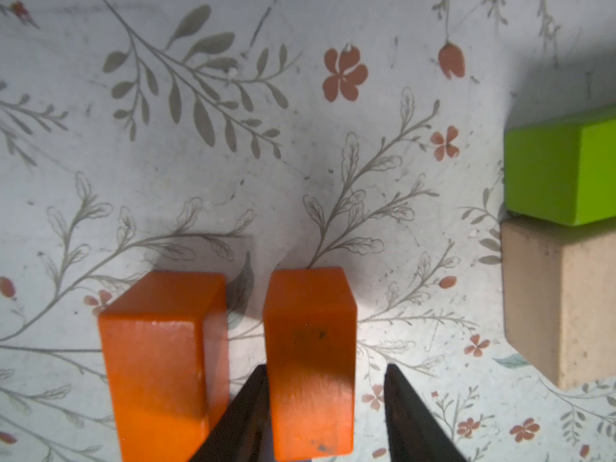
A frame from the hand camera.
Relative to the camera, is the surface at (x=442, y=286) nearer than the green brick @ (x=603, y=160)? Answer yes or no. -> no
